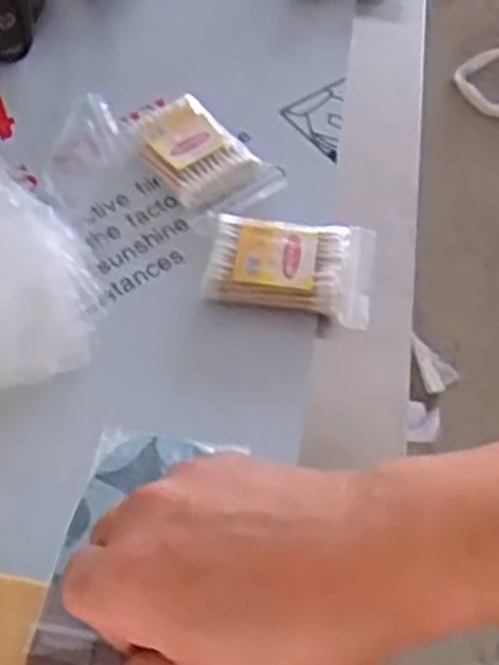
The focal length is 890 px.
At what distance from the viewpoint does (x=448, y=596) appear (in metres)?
0.272

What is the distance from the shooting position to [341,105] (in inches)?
23.05

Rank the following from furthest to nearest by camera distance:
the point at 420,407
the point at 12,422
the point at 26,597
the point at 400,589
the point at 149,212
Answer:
the point at 420,407, the point at 149,212, the point at 12,422, the point at 26,597, the point at 400,589

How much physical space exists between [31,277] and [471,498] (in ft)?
0.898

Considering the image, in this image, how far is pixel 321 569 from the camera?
276 mm

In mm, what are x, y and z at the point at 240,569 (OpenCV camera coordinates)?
(-3, 69, 277)

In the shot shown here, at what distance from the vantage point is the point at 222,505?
0.955 feet

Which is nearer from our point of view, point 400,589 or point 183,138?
point 400,589

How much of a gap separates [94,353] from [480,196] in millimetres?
793

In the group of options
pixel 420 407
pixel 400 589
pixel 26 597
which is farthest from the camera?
pixel 420 407

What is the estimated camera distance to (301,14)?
645 mm

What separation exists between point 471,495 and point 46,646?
0.167 m

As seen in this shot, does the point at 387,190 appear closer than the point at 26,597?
No

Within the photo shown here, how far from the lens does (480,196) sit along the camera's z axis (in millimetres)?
1138

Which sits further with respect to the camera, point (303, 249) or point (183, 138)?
point (183, 138)

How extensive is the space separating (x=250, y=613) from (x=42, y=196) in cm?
31.9

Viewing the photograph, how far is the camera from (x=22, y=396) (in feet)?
1.482

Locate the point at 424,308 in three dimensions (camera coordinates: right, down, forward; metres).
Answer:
(0.205, -0.030, 1.056)

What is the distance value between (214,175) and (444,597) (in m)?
0.310

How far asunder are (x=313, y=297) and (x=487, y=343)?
2.031ft

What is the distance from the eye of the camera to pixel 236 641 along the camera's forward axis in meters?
0.275

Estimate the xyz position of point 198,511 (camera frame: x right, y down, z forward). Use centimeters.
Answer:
(-1.6, 5.5, 29.0)

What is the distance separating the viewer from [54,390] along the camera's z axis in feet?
1.494
